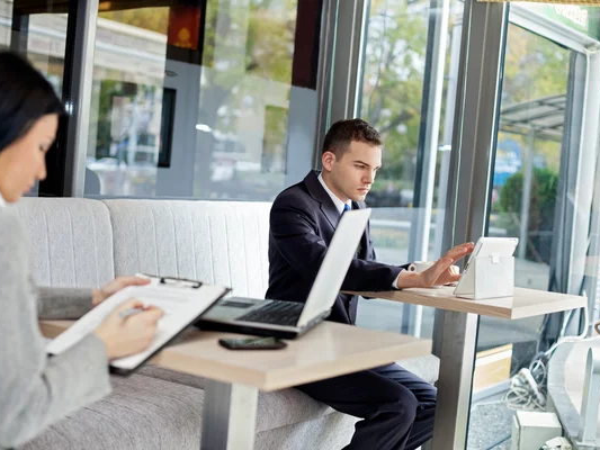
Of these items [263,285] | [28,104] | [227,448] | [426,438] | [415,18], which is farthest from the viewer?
[415,18]

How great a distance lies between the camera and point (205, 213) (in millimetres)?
3414

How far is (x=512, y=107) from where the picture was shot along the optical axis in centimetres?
403

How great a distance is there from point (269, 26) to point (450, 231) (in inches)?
52.7

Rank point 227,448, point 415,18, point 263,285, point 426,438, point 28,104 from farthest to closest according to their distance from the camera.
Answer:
1. point 415,18
2. point 263,285
3. point 426,438
4. point 227,448
5. point 28,104

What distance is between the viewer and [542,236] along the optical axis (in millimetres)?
4081

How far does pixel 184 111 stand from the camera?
384cm

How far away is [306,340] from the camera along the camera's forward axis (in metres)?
1.73

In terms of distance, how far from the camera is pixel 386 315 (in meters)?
4.45

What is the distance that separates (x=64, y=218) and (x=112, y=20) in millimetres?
1013

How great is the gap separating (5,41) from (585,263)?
8.70 ft

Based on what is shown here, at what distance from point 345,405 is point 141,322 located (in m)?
1.30

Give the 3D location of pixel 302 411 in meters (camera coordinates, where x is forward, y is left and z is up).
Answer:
(2.75, -0.01, -0.59)

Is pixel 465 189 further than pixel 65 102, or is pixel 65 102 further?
pixel 465 189

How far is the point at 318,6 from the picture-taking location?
4480 millimetres

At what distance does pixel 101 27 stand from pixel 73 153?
0.52 m

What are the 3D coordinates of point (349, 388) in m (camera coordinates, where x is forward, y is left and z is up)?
(2.61, -0.15, -0.49)

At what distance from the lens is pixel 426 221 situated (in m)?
4.31

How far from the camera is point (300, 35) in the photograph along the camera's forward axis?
4422 mm

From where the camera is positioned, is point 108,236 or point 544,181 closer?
point 108,236

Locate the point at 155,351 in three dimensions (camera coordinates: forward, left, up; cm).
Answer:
(148, 24, -22)

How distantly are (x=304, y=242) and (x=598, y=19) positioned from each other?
2.12 m

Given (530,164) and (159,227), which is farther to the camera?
(530,164)
